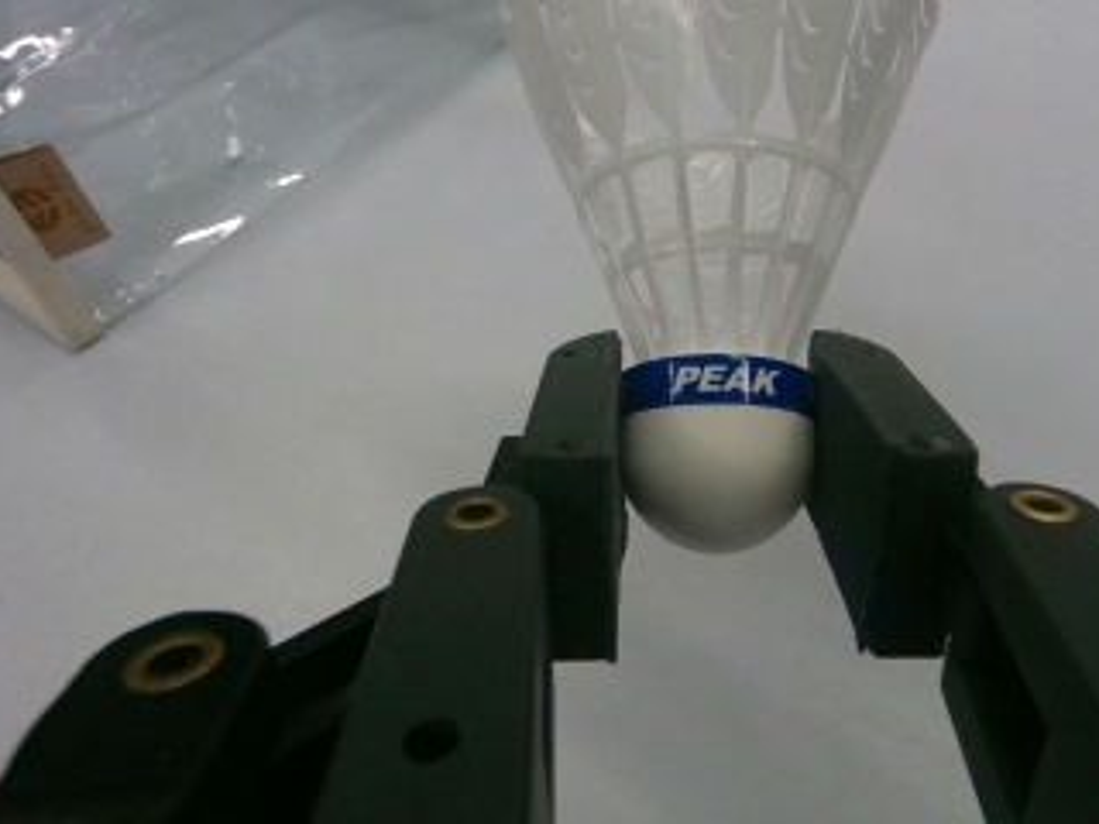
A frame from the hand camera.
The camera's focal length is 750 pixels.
**Before the grasp: does the small brown tag fit within a 4 cm grip aperture?
A) No B) Yes**
B)

**When you look at this photo, can you tell me which of the two, the small brown tag or the white shuttlecock, is positioned farther away from the camera that took it?
A) the white shuttlecock B) the small brown tag**
B)

